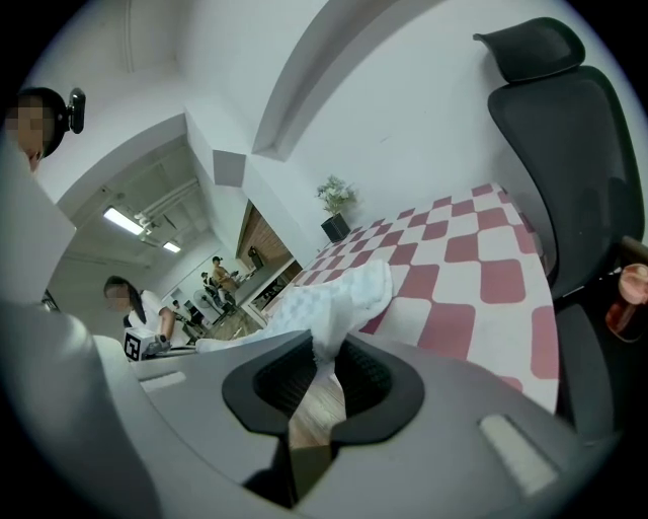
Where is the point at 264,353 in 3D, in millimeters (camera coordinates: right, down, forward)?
(-31, 51, 68)

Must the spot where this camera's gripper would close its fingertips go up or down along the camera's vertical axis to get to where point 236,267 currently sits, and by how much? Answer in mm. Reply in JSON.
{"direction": "down", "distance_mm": 349}

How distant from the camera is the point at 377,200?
2.194 feet

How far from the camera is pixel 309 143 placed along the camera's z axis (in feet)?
2.221

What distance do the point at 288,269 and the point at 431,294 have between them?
2.247 meters

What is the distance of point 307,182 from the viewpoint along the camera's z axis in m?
0.878

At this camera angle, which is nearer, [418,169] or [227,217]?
[418,169]

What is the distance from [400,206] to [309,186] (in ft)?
1.800

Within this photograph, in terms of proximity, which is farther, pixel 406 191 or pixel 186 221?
pixel 186 221

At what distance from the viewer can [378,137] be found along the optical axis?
1.572ft

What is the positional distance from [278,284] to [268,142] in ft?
9.392

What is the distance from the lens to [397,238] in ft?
1.411

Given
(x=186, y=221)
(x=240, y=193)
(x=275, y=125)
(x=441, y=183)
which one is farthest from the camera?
(x=186, y=221)

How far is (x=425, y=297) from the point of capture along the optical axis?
0.216 m

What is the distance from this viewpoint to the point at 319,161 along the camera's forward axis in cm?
72.1

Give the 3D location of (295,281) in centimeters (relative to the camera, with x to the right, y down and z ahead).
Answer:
(-14.1, 11.9, 69.4)

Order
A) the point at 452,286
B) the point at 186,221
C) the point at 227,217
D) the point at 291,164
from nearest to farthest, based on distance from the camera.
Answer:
the point at 452,286, the point at 291,164, the point at 227,217, the point at 186,221

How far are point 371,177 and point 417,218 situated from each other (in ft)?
0.966

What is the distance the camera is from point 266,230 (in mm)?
1857

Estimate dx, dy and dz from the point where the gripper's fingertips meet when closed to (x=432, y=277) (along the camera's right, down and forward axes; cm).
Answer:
(19.8, -1.5, 13.1)

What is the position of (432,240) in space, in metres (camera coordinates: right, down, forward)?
(0.251, -0.035, 0.314)

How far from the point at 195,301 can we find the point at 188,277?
847mm

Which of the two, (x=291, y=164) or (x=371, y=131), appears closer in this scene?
(x=371, y=131)

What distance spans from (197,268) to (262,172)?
5325 millimetres

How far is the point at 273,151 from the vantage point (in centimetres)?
83.8

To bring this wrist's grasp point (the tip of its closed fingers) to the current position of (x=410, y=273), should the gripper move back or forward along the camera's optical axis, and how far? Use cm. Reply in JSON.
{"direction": "forward", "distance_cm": 17.7}

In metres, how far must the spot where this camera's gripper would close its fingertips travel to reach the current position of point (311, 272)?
0.563
